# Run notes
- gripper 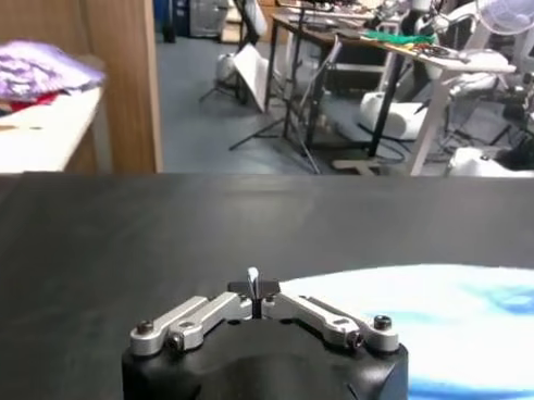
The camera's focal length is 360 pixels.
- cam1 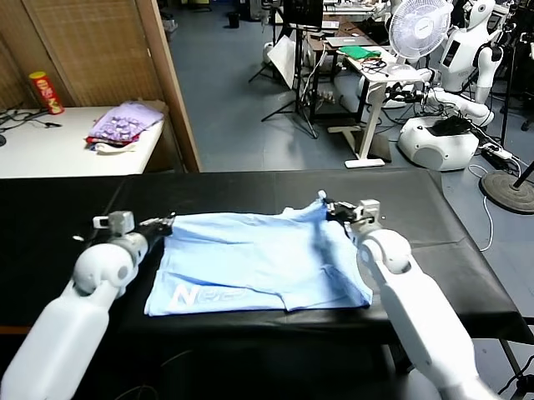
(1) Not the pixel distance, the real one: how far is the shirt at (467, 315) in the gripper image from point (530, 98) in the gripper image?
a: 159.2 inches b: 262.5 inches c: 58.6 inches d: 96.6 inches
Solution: c
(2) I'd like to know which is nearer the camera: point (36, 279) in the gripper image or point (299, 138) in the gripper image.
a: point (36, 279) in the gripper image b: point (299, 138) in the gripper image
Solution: a
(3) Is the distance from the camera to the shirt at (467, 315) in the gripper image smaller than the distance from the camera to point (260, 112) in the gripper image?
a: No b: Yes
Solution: b
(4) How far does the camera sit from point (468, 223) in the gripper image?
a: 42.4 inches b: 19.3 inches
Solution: b
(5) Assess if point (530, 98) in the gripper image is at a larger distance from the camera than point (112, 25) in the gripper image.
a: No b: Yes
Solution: b
